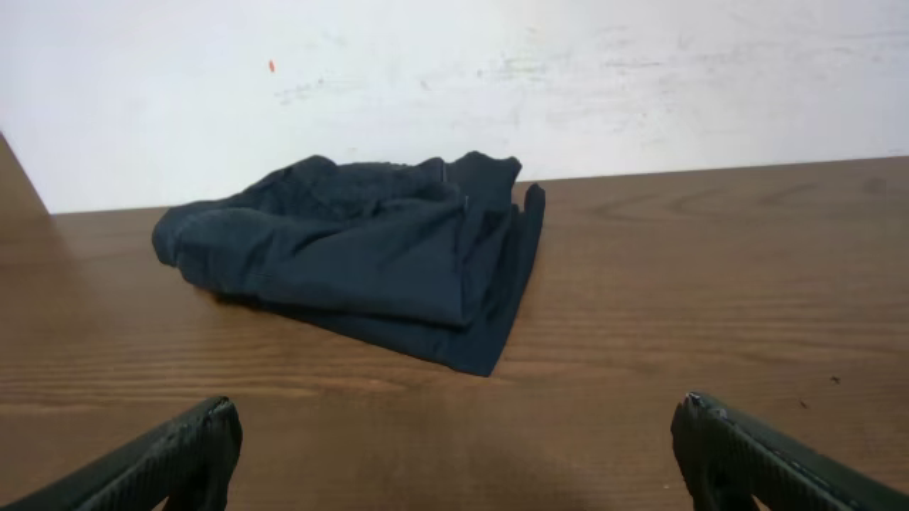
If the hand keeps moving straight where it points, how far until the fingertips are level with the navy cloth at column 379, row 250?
The navy cloth at column 379, row 250: 23.6 cm.
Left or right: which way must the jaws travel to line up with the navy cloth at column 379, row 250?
Should be left.
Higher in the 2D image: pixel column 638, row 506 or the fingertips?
The fingertips are higher in the 2D image.
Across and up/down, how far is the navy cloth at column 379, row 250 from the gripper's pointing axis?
Go 5.8 cm to the left and 7.3 cm down.
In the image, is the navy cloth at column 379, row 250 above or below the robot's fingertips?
In the image, the navy cloth at column 379, row 250 is above the robot's fingertips.
